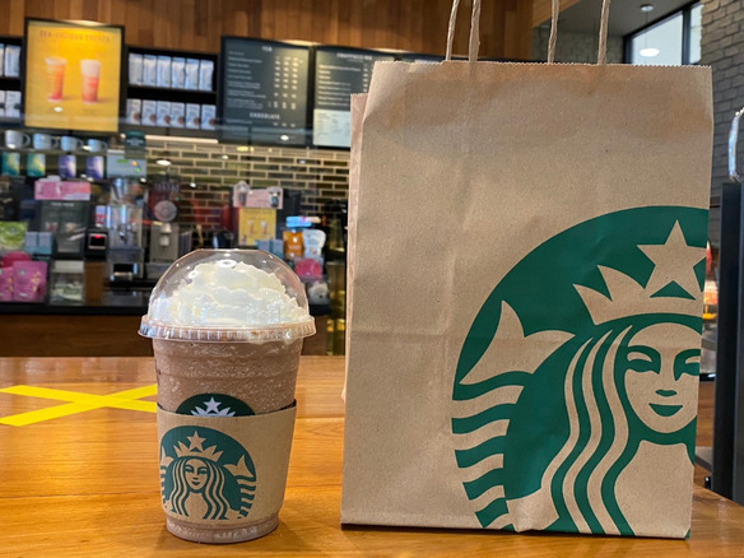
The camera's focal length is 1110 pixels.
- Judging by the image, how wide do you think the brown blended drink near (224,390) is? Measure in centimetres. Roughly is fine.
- 8 centimetres
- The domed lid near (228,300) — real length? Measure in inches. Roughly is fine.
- 4 inches
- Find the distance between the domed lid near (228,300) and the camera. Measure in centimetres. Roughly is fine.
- 68 centimetres
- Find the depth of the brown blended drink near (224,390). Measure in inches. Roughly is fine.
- 26 inches
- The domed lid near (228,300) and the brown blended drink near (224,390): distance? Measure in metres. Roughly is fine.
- 0.06 metres
